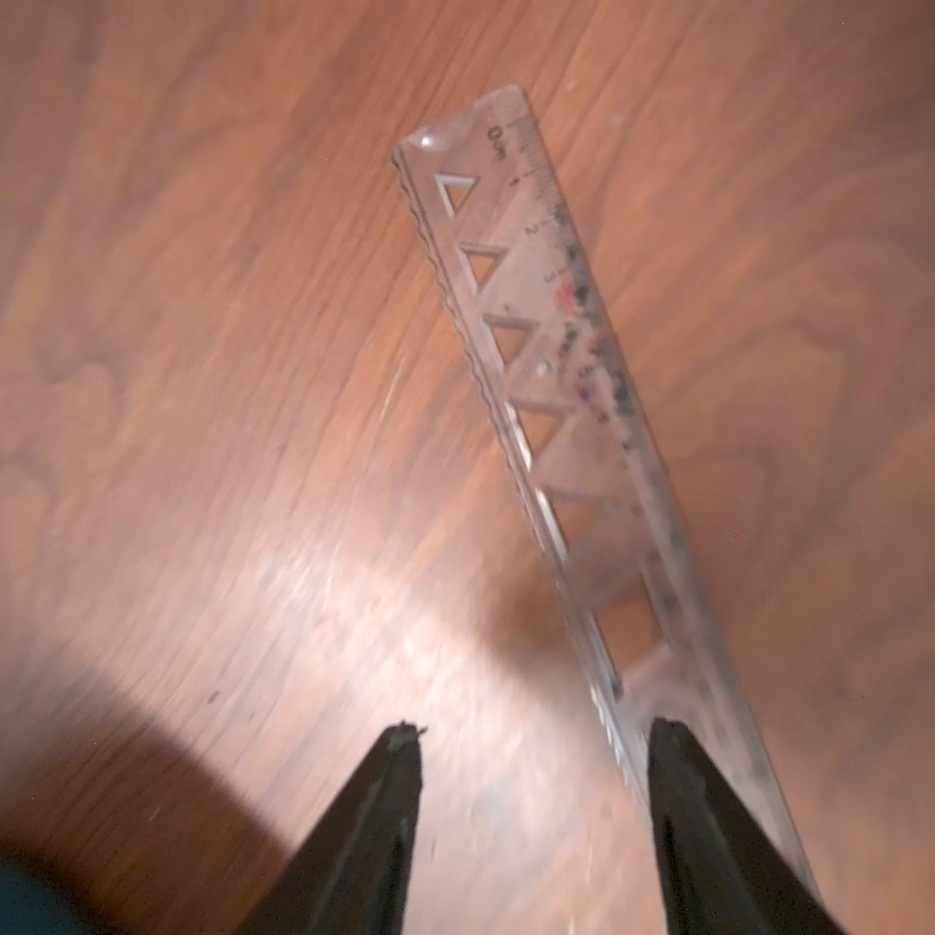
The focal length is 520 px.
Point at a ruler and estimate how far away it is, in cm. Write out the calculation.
Location: (488, 206)
Edge pixels: (537, 537), (668, 488)
Apparent size = sqrt((668 - 537)**2 + (537 - 488)**2) = 140 px
Actual size ~ 3.0 cm
Depth = focal length * actual size / apparent size = 520 * 3.0 / 140 = 11.1 cm
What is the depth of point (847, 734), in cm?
11.2
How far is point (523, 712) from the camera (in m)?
0.12
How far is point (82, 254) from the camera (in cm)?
11.7
